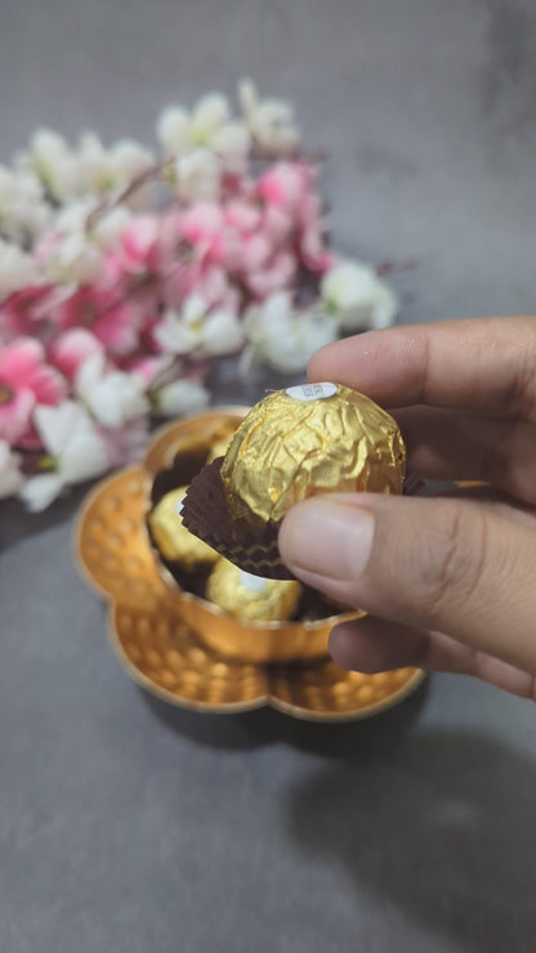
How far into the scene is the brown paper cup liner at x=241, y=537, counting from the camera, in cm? Around 18.8 cm
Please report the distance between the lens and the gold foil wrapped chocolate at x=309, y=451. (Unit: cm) Around 17.8 cm
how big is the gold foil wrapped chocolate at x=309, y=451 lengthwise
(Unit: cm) Around 3.2 cm
